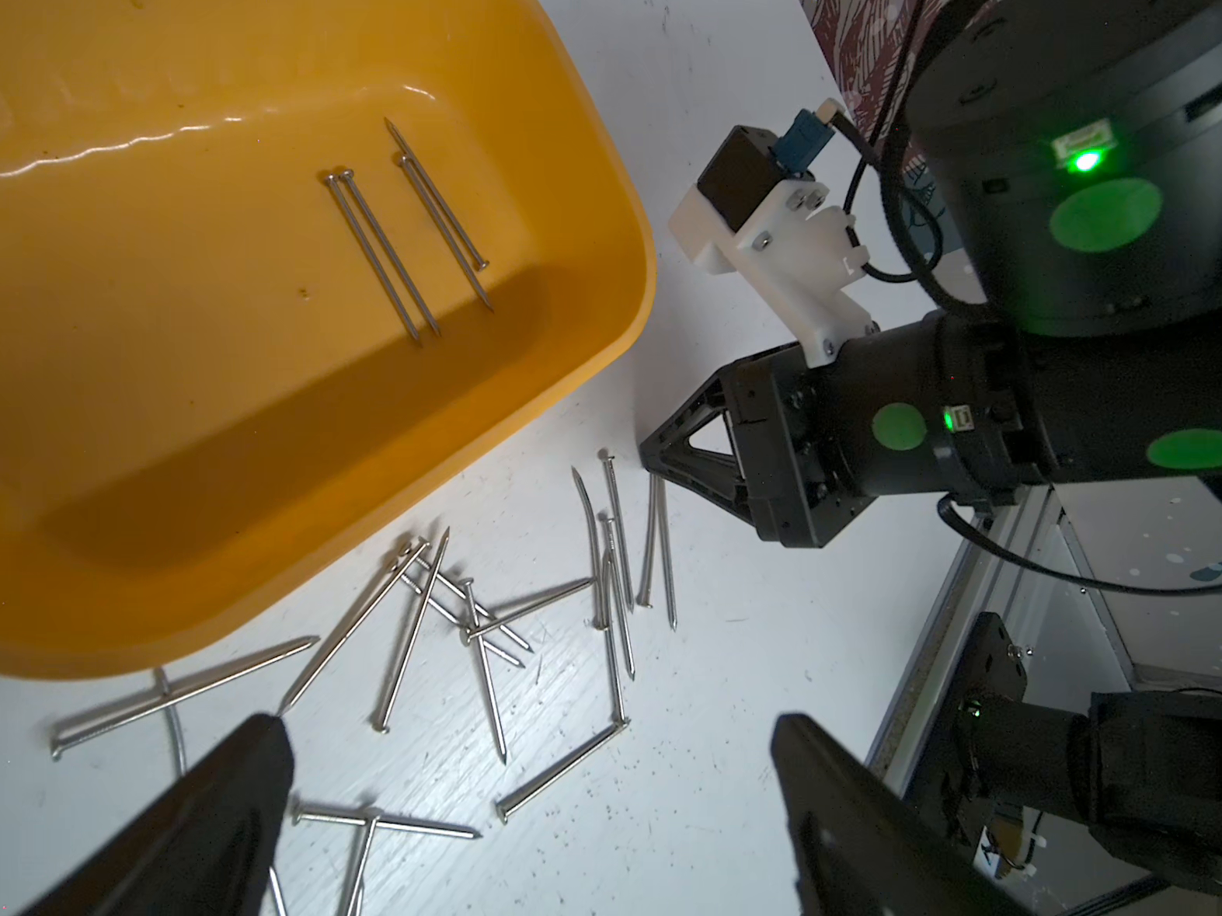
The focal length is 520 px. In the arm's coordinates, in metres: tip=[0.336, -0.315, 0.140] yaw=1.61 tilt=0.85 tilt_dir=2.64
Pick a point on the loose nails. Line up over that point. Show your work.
Loose nails: at (412, 632)
Going straight down, the gripper lands at: (372, 650)
Gap right in the picture ≈ 0.014 m
Gap up in the picture ≈ 0.005 m
Picture right, in the arm's axes = (cos(yaw), sin(yaw)) = (cos(1.61), sin(1.61)) = (-0.039, 0.999)
Picture up, in the arm's axes = (-sin(yaw), cos(yaw)) = (-0.999, -0.039)
Move = gap right · picture right + gap up · picture up = 0.014 · (-0.039, 0.999) + 0.005 · (-0.999, -0.039) = (-0.006, 0.014) m
Goal = tip + move = (0.336, -0.315) + (-0.006, 0.014) = (0.330, -0.301) m
Distance to move = √((-0.006)² + 0.014²) = 0.015 m
Lined up to begin with (within 0.02 m)? 0.015 < 0.02, so yes
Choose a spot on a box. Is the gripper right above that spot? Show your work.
Box: at (159, 308)
Going straight down, the gripper lands at: (372, 650)
Gap right in the picture ≈ -0.081 m
Gap up in the picture ≈ 0.111 m
Picture right, in the arm's axes = (cos(yaw), sin(yaw)) = (cos(1.61), sin(1.61)) = (-0.039, 0.999)
Picture up, in the arm's axes = (-sin(yaw), cos(yaw)) = (-0.999, -0.039)
Move = gap right · picture right + gap up · picture up = -0.081 · (-0.039, 0.999) + 0.111 · (-0.999, -0.039) = (-0.108, -0.085) m
Goal = tip + move = (0.336, -0.315) + (-0.108, -0.085) = (0.228, -0.400) m
Distance to move = √((-0.108)² + (-0.085)²) = 0.137 m
Lined up (within 0.02 m)? 0.137 ≥ 0.02, so no
